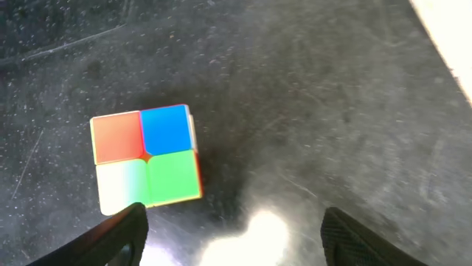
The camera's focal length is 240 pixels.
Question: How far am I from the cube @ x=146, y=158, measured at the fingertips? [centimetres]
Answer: Close to 5.6 centimetres.

